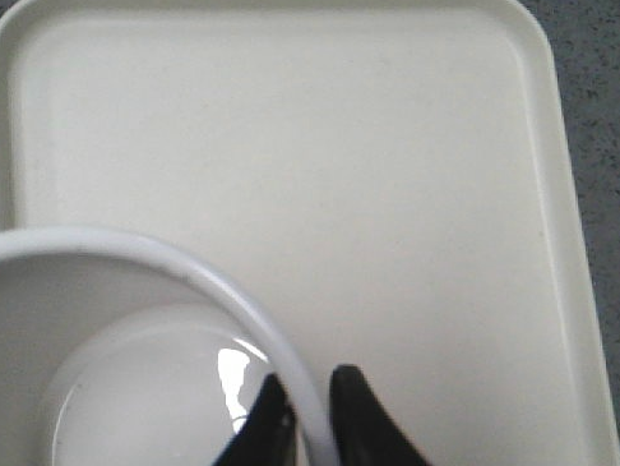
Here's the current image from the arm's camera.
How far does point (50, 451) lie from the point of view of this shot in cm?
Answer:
15.1 cm
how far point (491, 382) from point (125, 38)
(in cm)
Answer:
19.7 cm
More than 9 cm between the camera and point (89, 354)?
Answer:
yes
